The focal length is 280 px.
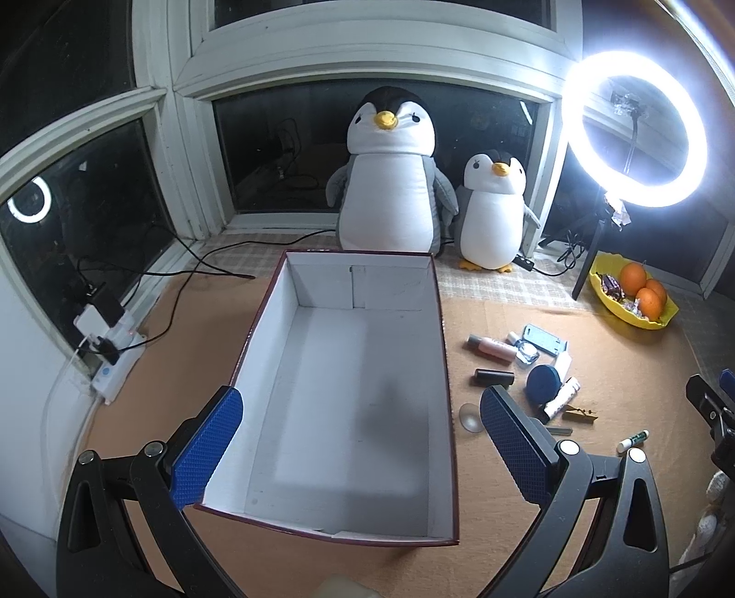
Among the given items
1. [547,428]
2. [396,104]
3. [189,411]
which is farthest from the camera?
[396,104]

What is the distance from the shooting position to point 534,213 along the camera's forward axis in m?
0.459

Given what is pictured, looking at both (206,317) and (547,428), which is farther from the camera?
(206,317)

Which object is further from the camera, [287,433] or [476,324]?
[476,324]

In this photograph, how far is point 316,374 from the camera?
13.40 inches

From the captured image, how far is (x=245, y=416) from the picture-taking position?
242 mm

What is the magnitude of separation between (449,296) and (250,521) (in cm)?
40.1

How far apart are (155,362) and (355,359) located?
31.2cm

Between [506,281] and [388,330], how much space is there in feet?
0.817

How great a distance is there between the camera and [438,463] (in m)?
0.211

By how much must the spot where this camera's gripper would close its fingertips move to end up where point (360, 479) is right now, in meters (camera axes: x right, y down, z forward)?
(-0.002, 0.143, 0.119)

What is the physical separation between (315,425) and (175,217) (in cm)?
55.0

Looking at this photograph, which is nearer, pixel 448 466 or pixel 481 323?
pixel 448 466

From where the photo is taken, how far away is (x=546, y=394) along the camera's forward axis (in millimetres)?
279

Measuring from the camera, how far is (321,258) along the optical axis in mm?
352

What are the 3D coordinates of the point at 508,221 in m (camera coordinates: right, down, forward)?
(0.241, -0.139, 0.406)

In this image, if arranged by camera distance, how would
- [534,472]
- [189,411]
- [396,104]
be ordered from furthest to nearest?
[396,104]
[189,411]
[534,472]

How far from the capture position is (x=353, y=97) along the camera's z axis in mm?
405

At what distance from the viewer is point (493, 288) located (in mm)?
450

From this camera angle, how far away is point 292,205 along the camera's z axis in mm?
597

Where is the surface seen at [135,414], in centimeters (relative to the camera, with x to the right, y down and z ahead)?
(-32.0, 15.3, 28.0)

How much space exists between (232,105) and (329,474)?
0.653 metres

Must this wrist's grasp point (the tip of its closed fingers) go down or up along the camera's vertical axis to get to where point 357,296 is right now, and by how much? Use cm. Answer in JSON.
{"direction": "up", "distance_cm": 4.8}

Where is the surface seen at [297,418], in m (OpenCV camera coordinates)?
(-0.073, 0.128, 0.298)

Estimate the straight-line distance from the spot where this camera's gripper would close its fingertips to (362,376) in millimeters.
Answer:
214

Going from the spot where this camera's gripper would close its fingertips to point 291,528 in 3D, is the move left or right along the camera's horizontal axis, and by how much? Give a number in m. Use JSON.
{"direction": "left", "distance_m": 0.047}

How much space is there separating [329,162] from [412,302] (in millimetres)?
333
